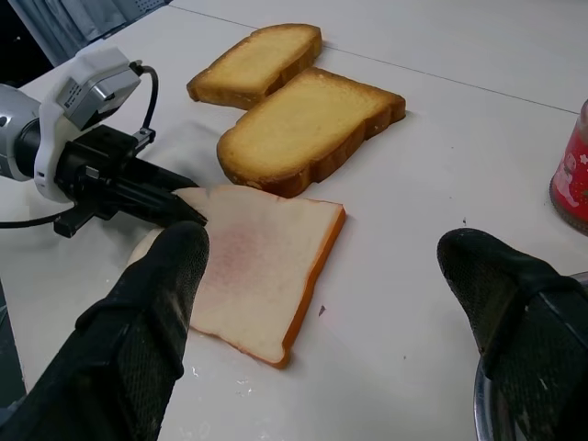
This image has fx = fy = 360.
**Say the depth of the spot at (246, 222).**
about 24.9 cm

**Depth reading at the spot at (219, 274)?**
about 23.0 cm

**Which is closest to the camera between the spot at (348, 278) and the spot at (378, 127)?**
the spot at (348, 278)

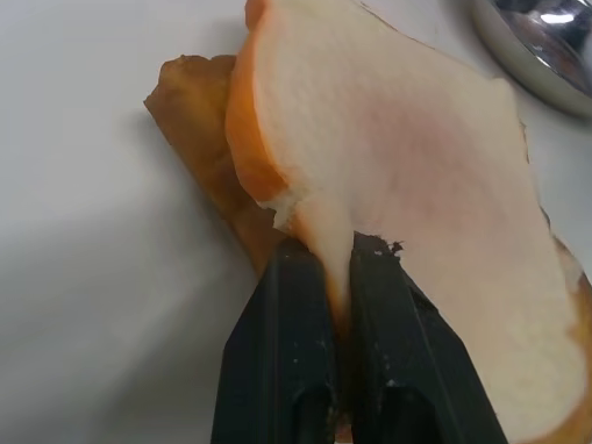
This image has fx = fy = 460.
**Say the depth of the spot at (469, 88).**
about 15.9 cm

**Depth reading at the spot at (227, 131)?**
about 9.9 cm

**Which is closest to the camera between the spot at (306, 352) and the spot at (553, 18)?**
the spot at (306, 352)

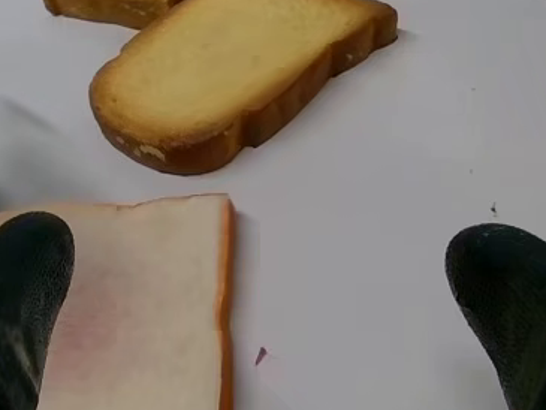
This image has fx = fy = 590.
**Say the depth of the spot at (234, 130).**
about 26.3 cm

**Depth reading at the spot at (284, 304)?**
about 22.0 cm

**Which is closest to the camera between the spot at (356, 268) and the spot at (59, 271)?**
the spot at (59, 271)

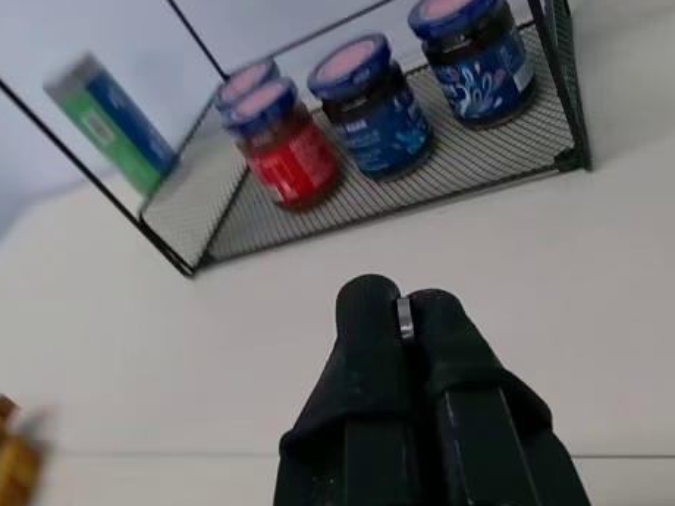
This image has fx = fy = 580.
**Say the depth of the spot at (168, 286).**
about 45.9 cm

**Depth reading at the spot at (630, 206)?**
about 28.1 cm

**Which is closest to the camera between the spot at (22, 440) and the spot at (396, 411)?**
the spot at (396, 411)

